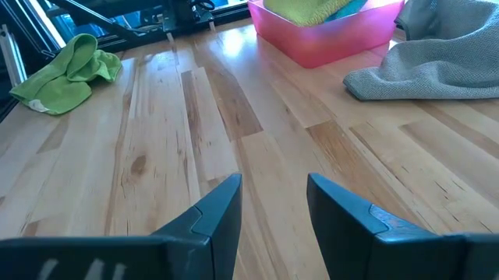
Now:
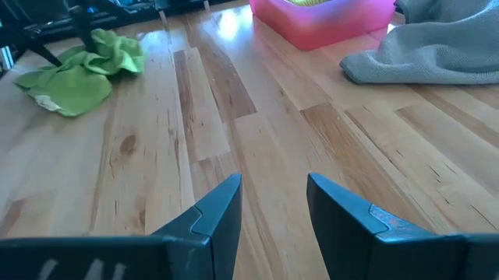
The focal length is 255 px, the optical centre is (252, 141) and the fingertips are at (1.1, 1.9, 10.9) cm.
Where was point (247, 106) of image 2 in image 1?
[253, 125]
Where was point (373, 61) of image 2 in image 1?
[376, 77]
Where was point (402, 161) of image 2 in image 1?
[408, 177]
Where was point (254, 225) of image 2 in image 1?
[263, 242]
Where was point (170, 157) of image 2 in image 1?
[179, 177]
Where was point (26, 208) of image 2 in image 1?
[41, 230]
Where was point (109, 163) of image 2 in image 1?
[121, 184]
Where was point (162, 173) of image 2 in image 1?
[172, 192]
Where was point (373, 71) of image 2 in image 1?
[376, 88]
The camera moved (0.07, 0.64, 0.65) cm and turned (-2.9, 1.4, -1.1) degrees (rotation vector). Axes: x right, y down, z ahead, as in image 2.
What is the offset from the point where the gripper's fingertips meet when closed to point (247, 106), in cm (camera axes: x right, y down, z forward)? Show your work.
Same point in image 1: (253, 125)
Lens distortion: small
Without the rotation = (253, 125) rotated by (2.9, -1.4, 1.1) degrees = (247, 112)
Shift in y = 112 - 106 = 6 px, too small to triangulate
Depth by eye ~ 31.3 cm
Right of the camera = (x - centre x) * depth / focal length = (247 - 252) * 31.3 / 255 = -0.6 cm
Down from the camera = (y - centre y) * depth / focal length = (106 - 141) * 31.3 / 255 = -4.3 cm
From the fingertips = (right, down, depth) - fingertips = (-0.6, -4.3, 31.3) - (1.1, 1.9, 10.9) = (-1.7, -6.2, 20.4) cm
Would closing now pinch that exact spot? no
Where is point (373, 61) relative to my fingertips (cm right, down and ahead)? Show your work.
Same point in image 1: (376, 77)
Lens distortion: small
Without the rotation = (376, 77) rotated by (2.9, -1.4, 1.1) degrees = (371, 66)
Shift in y = 66 - 61 = 5 px, too small to triangulate
Depth by eye ~ 30.9 cm
Right of the camera ~ 14.9 cm
Down from the camera ~ -9.8 cm
From the fingertips = (right, down, depth) - fingertips = (14.9, -9.8, 30.9) - (1.1, 1.9, 10.9) = (13.8, -11.7, 20.0) cm
Would closing now pinch that exact spot? no
